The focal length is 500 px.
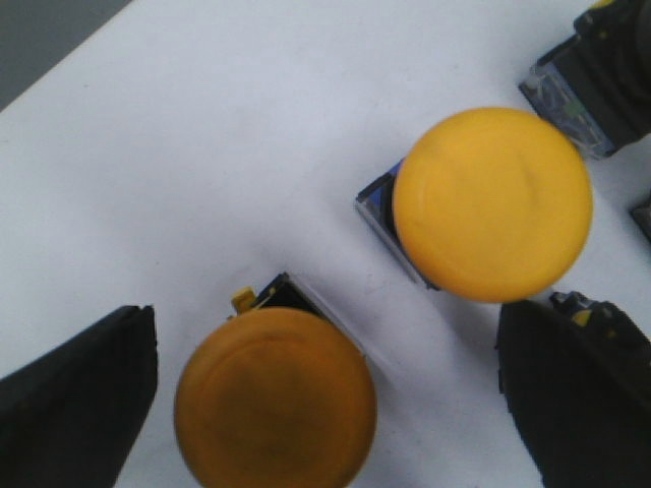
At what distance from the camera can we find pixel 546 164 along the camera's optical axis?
0.096 m

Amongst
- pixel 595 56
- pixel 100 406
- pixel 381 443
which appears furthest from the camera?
pixel 381 443

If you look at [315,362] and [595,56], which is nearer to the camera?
[315,362]

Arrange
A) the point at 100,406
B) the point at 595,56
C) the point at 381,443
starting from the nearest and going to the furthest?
the point at 100,406 < the point at 595,56 < the point at 381,443

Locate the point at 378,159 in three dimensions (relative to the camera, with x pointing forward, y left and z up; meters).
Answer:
(0.171, -0.018, 0.021)

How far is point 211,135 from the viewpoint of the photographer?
0.169m

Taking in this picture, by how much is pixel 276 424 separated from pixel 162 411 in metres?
0.089

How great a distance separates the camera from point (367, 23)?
0.172 m

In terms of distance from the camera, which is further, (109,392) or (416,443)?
(416,443)

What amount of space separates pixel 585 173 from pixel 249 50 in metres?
0.116

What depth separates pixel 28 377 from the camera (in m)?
0.069

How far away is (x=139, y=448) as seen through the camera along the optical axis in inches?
6.46

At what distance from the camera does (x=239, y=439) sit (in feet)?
0.301

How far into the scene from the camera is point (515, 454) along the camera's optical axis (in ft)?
0.548

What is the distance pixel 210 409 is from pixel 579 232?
7.7 centimetres

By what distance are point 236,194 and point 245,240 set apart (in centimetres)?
1.6

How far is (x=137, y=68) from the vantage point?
0.169 meters

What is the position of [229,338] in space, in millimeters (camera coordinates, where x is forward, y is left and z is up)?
(94, 18, -22)

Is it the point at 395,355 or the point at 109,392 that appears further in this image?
the point at 395,355

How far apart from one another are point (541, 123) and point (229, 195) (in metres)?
0.103

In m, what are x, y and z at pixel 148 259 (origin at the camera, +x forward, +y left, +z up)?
(0.166, 0.059, -0.013)

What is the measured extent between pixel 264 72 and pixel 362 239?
66mm

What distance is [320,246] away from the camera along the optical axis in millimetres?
169
